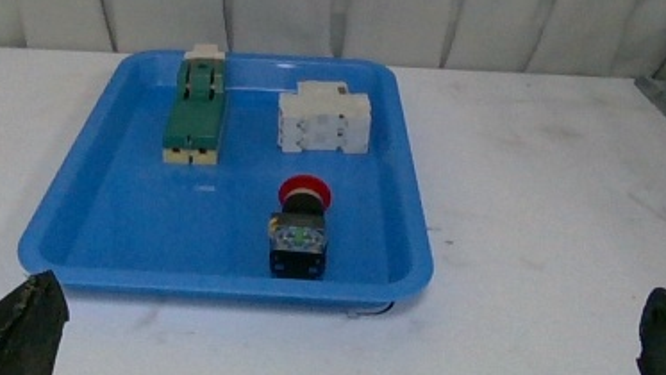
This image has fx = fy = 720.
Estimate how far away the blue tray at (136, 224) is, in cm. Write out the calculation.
Physical size ≈ 25.8 cm
Edge pixels: (63, 164), (416, 188)
Size in the image = √((416 − 63)² + (188 − 164)²) = 354 px
Distance = focal length × physical size / size in the image = 720 × 25.8 / 354 = 52.5 cm
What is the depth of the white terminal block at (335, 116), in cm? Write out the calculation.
Physical size ≈ 7.3 cm
Edge pixels: (281, 116), (370, 116)
Size in the image = 370 − 281 = 89 px
Distance = focal length × physical size / size in the image = 720 × 7.3 / 89 = 59.1 cm
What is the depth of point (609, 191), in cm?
57.4
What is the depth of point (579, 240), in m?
0.523
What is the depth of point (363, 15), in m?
0.703
